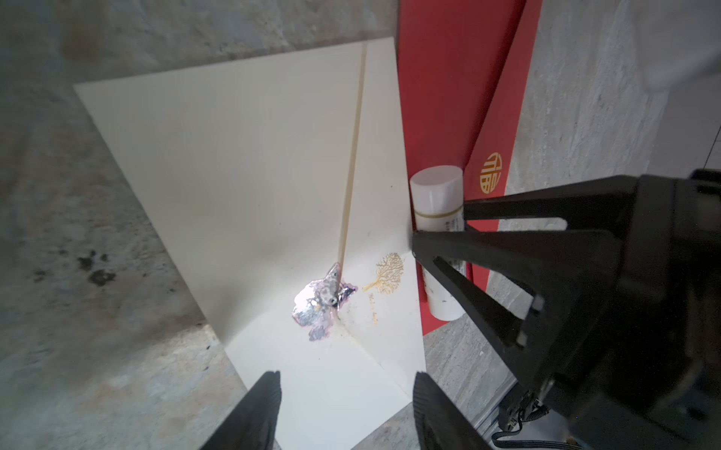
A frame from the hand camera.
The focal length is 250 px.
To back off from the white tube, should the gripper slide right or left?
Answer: left
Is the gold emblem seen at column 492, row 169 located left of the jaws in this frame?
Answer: no
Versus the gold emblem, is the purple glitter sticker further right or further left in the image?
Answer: left
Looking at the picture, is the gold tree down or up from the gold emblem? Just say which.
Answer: down
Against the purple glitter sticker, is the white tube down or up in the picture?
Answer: up
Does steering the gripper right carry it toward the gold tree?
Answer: yes
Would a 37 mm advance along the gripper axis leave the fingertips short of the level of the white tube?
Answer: yes
